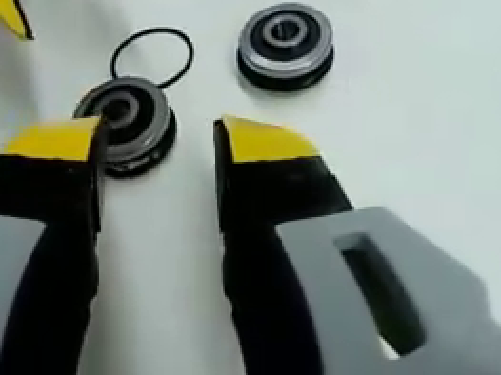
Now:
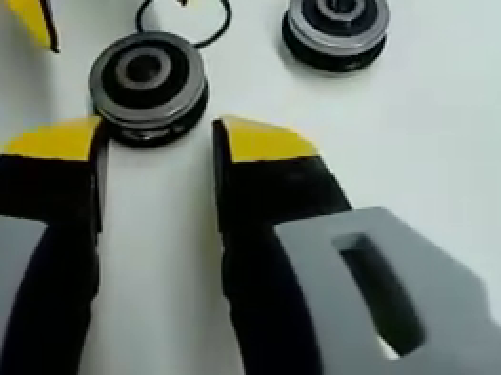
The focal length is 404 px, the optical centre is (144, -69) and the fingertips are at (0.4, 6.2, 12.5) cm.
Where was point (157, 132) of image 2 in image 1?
[135, 161]
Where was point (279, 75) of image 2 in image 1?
[239, 99]
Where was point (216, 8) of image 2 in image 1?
[180, 48]
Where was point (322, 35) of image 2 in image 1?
[271, 61]
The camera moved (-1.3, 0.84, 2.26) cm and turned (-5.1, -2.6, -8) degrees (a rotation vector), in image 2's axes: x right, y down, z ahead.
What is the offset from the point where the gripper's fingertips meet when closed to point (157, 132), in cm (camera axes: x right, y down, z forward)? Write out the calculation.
Same point in image 1: (135, 161)
Lens distortion: too large to triangulate
Depth by eye ≈ 12.1 cm
Right of the camera ≈ 0.4 cm
Down from the camera ≈ 6.6 cm
Offset = (right, down, depth) - fingertips = (0.4, 6.6, 12.1) - (0.4, 6.2, 12.5) = (0.0, 0.4, -0.4) cm
Between the fingers? yes
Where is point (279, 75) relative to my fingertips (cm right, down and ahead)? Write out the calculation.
Same point in image 1: (239, 99)
Lens distortion: too large to triangulate
Depth by eye ≈ 14.1 cm
Right of the camera ≈ 5.1 cm
Down from the camera ≈ 5.5 cm
Offset = (right, down, depth) - fingertips = (5.1, 5.5, 14.1) - (0.4, 6.2, 12.5) = (4.7, -0.7, 1.6) cm
Between the fingers? no
